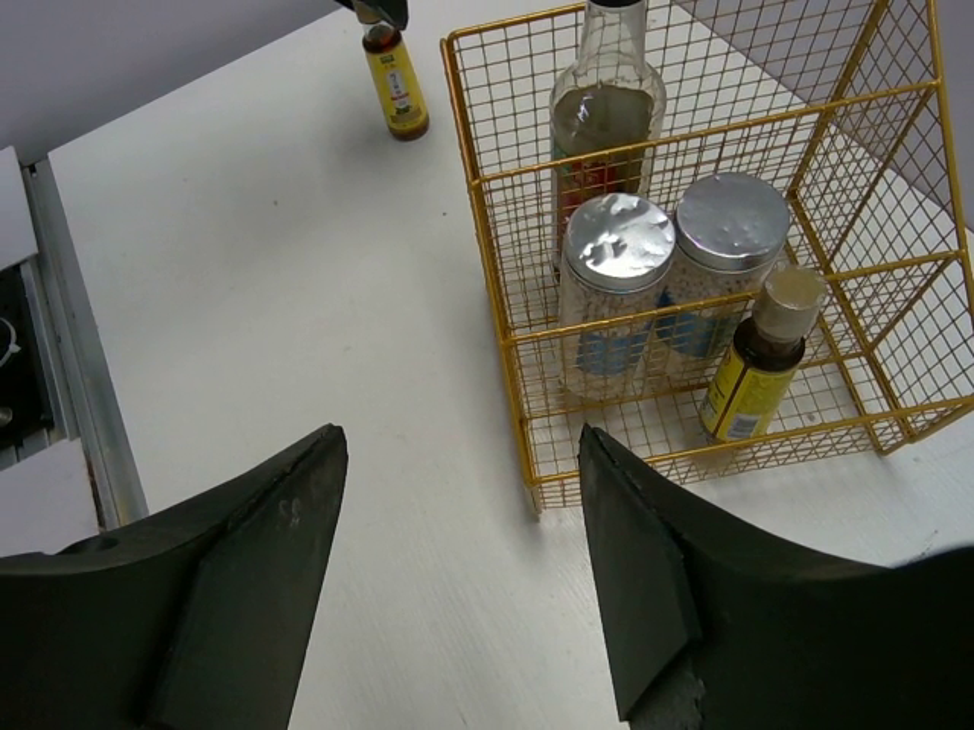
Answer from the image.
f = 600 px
Q1. Any idea how wide the small yellow bottle near column 763, row 358 is in m?
A1. 0.036 m.

Q2. What's the z-distance of the basket from the camera in m?
A2. 0.418 m.

